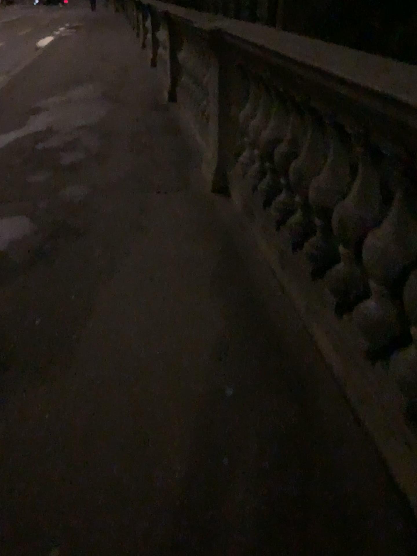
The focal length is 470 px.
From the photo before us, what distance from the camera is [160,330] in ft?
6.74

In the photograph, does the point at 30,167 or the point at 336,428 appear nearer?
the point at 336,428

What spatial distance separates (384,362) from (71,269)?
5.60ft

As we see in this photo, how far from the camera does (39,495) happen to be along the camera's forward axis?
1389mm

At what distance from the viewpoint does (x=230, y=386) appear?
5.77 ft

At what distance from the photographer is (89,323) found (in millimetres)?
2107

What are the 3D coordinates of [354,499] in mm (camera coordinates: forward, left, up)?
(1356, -427, -663)

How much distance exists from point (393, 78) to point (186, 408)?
1251mm

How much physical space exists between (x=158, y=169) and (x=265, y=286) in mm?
1985

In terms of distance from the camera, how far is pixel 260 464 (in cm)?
147

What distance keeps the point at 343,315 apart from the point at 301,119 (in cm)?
98

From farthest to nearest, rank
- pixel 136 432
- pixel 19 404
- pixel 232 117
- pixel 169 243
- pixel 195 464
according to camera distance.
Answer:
pixel 232 117 > pixel 169 243 > pixel 19 404 > pixel 136 432 > pixel 195 464

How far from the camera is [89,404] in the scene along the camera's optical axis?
170 cm

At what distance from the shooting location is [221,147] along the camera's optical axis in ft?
10.9

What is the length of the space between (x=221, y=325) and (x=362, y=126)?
39.9 inches

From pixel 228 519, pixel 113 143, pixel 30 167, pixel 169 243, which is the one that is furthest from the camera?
pixel 113 143

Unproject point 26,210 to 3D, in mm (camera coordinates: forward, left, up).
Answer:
(3246, 1267, 428)

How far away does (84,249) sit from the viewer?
8.92ft

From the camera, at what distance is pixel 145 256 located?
263 centimetres

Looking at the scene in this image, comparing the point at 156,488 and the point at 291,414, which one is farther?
the point at 291,414

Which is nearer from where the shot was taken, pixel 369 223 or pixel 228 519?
pixel 228 519

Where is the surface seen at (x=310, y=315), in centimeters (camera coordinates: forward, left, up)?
(196, -43, -18)

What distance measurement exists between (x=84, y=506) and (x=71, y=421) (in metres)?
0.34
